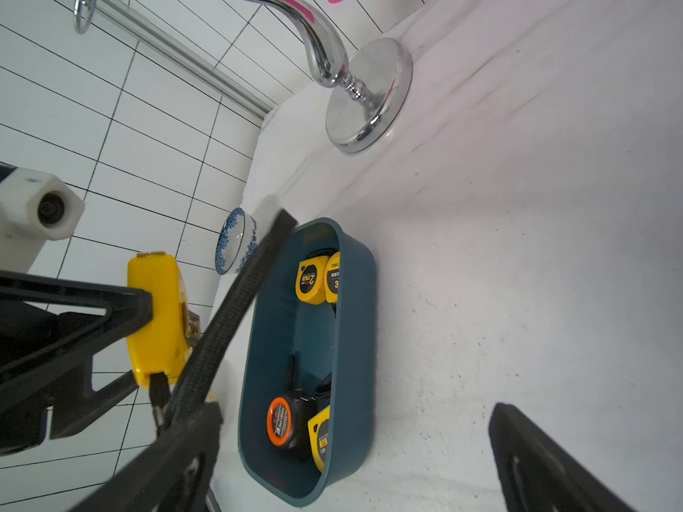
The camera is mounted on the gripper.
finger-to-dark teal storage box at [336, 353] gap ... 153 millimetres
